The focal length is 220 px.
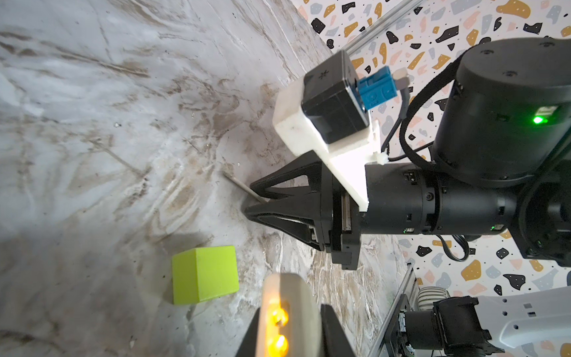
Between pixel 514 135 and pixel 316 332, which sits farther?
pixel 514 135

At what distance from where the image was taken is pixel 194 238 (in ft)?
0.55

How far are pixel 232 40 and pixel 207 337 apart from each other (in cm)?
31.3

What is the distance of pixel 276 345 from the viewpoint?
0.194 ft

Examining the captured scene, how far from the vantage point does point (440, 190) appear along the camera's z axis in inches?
6.17

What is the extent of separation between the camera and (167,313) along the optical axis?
0.14 metres

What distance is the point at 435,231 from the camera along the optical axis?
167 mm

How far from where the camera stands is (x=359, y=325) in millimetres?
315

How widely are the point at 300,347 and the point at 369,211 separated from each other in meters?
0.13

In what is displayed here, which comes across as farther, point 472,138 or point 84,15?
point 84,15

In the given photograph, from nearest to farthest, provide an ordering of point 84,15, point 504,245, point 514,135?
point 514,135, point 84,15, point 504,245

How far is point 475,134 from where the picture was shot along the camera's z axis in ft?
0.39

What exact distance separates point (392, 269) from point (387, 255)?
0.04 metres

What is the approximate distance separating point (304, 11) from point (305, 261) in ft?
2.19

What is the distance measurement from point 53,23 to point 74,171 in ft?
0.30

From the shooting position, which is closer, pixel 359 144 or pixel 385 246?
pixel 359 144

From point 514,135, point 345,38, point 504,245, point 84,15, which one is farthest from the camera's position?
point 345,38

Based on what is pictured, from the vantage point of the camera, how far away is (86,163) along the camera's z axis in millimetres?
134

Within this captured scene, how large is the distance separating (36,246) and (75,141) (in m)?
0.06

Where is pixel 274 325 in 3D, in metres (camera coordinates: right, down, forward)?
(-0.003, 0.041, 0.064)

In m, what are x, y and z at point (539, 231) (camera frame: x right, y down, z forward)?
(0.168, 0.032, 0.140)

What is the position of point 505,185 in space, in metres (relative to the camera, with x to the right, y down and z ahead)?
(0.132, 0.004, 0.129)

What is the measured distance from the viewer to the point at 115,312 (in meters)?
0.12
